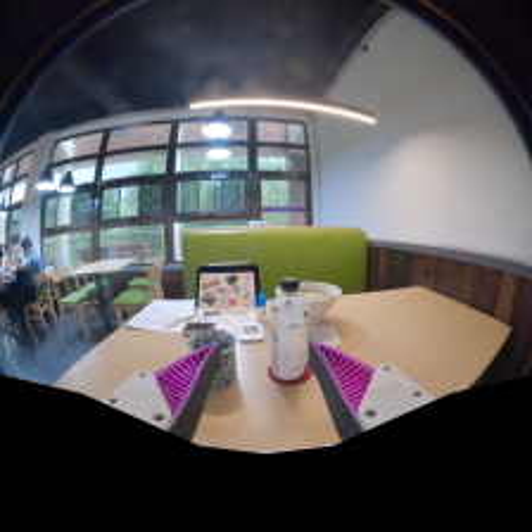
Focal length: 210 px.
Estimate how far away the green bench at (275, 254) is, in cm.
140.3
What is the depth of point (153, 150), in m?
2.611
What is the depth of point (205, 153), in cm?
287.3
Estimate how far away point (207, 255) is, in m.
1.288
